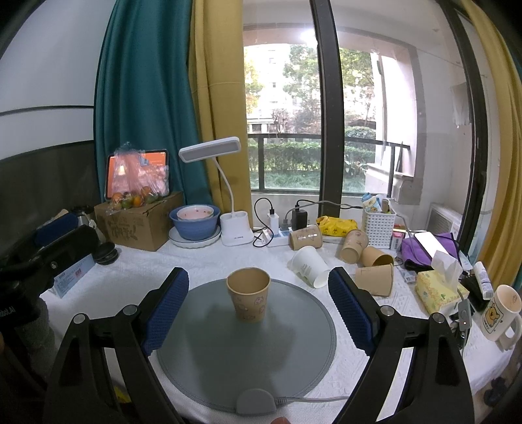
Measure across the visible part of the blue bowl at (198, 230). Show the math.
Actual span ≈ 13.7 cm
Opposite edges: (173, 223), (217, 222)
Span in the image = √((217 − 173)² + (223 − 222)²) = 44 px
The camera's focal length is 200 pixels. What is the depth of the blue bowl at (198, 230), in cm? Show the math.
Distance = focal length × actual span / span in the image = 200 × 13.7 / 44 = 62.3 cm
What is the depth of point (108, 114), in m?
0.520
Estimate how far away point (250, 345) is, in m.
0.275
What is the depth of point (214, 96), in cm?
51.2
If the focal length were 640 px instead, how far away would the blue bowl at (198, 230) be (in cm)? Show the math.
Distance = focal length × actual span / span in the image = 640 × 13.7 / 44 = 199.3 cm
